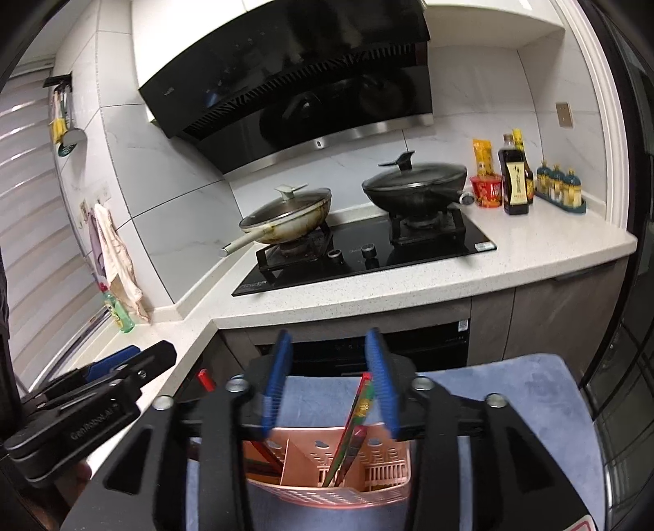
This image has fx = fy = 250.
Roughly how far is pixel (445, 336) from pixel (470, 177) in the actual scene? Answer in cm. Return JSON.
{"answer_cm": 61.4}
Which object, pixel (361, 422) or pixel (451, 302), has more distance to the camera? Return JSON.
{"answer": "pixel (451, 302)"}
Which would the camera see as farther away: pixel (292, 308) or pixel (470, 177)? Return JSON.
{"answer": "pixel (470, 177)"}
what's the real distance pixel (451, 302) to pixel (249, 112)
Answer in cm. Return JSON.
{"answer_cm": 86.0}
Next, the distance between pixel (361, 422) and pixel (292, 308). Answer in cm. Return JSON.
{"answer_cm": 42.4}
